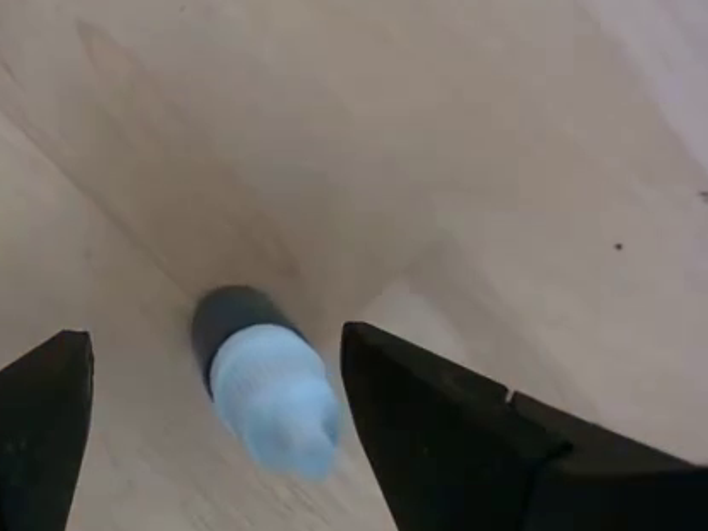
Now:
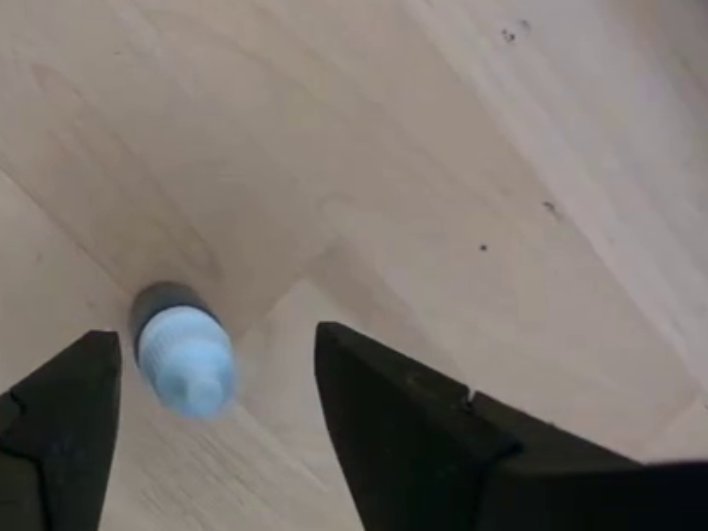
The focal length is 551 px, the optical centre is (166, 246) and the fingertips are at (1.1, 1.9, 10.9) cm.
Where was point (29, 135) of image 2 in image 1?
[74, 111]
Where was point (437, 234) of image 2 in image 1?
[561, 231]
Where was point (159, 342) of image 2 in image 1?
[243, 373]
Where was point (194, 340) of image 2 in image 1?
[286, 373]
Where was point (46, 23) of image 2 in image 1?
out of view
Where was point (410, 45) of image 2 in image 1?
out of view
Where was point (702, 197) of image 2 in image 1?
out of view
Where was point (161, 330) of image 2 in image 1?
[241, 356]
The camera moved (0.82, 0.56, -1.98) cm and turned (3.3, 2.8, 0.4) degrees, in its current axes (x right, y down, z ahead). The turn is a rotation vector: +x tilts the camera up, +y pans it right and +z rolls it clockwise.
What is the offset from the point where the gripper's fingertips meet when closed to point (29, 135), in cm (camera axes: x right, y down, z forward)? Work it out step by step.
Match in image 1: (74, 111)
Lens distortion: small
Corrected for the turn = (74, 111) rotated by (-3.3, -2.8, -0.4) degrees = (47, 144)
Parallax in x = 47 - 29 = 18 px
Pixels from centre = 47 - 166 = -119 px
Depth = (focal length · move right - pixels from centre · move ahead) / parallax = (551 · 0.82 - (-119) · (-1.98)) / 18 = (451.82 - 235.62) / 18 = 216.2 / 18 = 12.0 cm
Right of the camera = (x - centre x) · depth / focal length = (29 - 166) · 12.0 / 551 = -3.0 cm
Down from the camera = (y - centre y) · depth / focal length = (135 - 246) · 12.0 / 551 = -2.4 cm
From the fingertips = (right, down, depth) - fingertips = (-3.0, -2.4, 12.0) - (1.1, 1.9, 10.9) = (-4.1, -4.3, 1.1) cm
Between the fingers? no
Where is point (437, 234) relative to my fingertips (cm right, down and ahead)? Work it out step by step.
Match in image 1: (561, 231)
Lens distortion: small
Corrected for the turn = (561, 231) rotated by (-3.3, -2.8, -0.4) degrees = (522, 260)
Parallax in x = 522 - 437 = 85 px
Pixels from centre = 522 - 166 = 356 px
Depth = (focal length · move right - pixels from centre · move ahead) / parallax = (551 · 0.82 - 356 · (-1.98)) / 85 = (451.82 - (-704.88)) / 85 = 1156.7 / 85 = 13.6 cm
Right of the camera = (x - centre x) · depth / focal length = (437 - 166) · 13.6 / 551 = 6.7 cm
Down from the camera = (y - centre y) · depth / focal length = (234 - 246) · 13.6 / 551 = -0.3 cm
From the fingertips = (right, down, depth) - fingertips = (6.7, -0.3, 13.6) - (1.1, 1.9, 10.9) = (5.6, -2.2, 2.7) cm
Between the fingers? no
